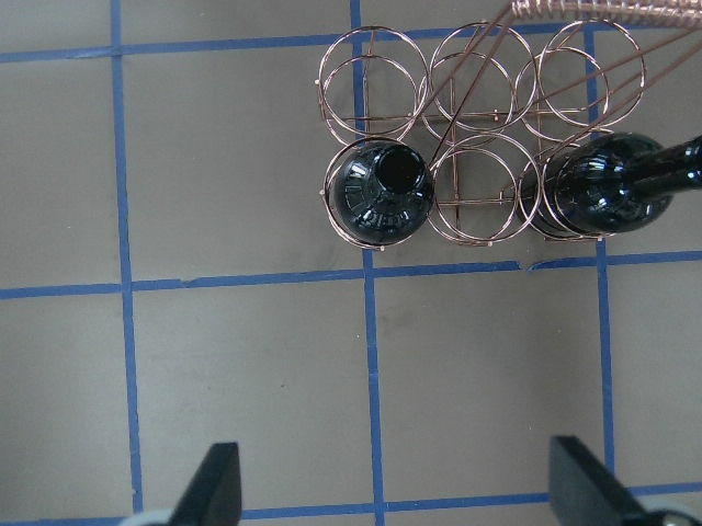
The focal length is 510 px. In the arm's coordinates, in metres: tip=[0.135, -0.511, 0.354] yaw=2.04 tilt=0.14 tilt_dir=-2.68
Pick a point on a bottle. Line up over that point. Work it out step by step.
Bottle: pixel (384, 185)
Where the gripper would land: (367, 336)
Offset right in the picture ~ 0.005 m
Offset up in the picture ~ 0.103 m
Picture right, in the arm's axes = (cos(yaw), sin(yaw)) = (cos(2.04), sin(2.04)) = (-0.452, 0.892)
Picture up, in the arm's axes = (-sin(yaw), cos(yaw)) = (-0.892, -0.452)
Move = offset right * picture right + offset up * picture up = 0.005 * (-0.452, 0.892) + 0.103 * (-0.892, -0.452) = (-0.094, -0.042) m
Goal = tip + move = (0.135, -0.511) + (-0.094, -0.042) = (0.041, -0.553) m
Distance to move = sqrt((-0.094)**2 + (-0.042)**2) = 0.103 m
Lined up before moving (within 0.02 m)? 0.103 >= 0.02, so no
